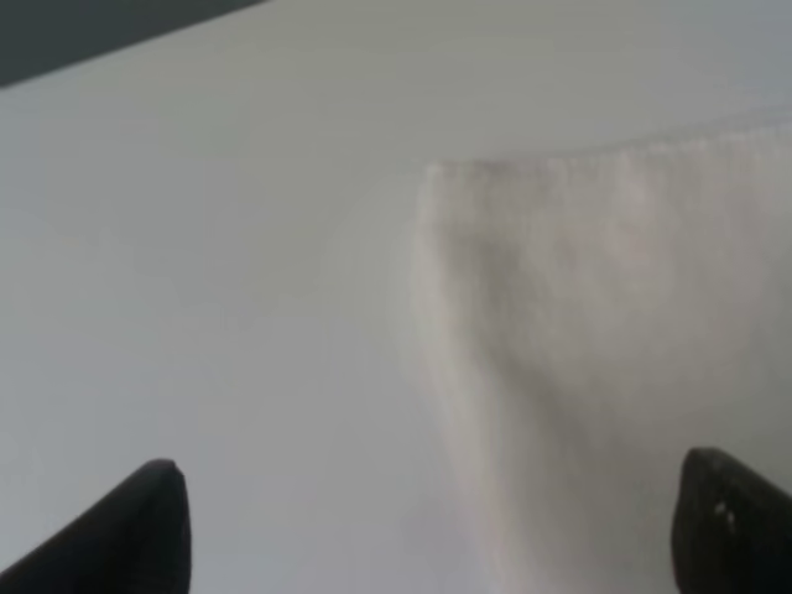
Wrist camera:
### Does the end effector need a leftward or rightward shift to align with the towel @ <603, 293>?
right

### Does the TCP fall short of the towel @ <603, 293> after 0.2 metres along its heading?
no

